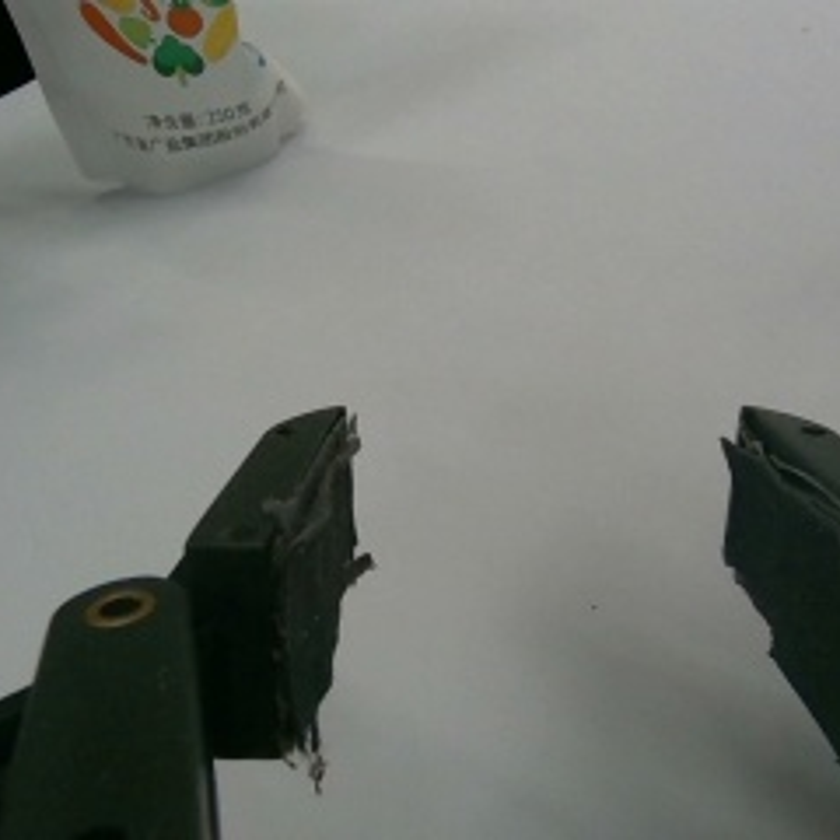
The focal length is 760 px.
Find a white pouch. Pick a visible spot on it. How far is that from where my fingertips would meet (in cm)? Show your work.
Where the fingertips would meet: at (538, 463), depth: about 11.2 cm
White pouch: at (176, 110), depth: about 25.4 cm
Ahead = object depth - fingertip depth = 25.4 - 11.2 = 14.2 cm
Right of the fingertips: about -11.0 cm
Down from the fingertips: about -11.0 cm
Distance = sqrt(ahead^2 + right^2 + down^2) = sqrt(14.2^2 + (-11.0)^2 + (-11.0)^2) = 21.1 cm
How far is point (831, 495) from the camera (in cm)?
7.5
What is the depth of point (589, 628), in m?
0.139
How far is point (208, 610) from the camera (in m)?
0.070
